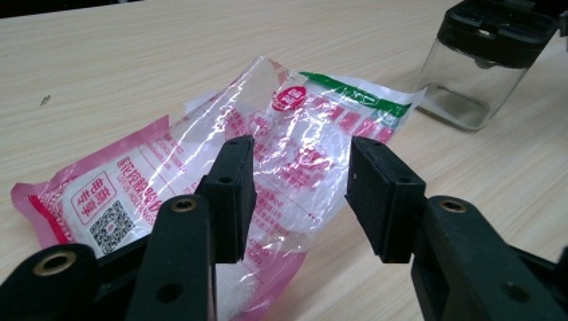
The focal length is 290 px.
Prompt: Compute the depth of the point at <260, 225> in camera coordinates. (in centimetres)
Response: 15.7

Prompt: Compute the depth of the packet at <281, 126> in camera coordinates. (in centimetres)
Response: 19.2

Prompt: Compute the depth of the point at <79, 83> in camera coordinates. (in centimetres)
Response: 27.6

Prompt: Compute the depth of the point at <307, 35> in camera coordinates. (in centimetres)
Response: 38.4

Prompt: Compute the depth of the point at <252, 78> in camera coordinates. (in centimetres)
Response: 19.6

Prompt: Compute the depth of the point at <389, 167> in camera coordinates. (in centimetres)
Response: 8.5

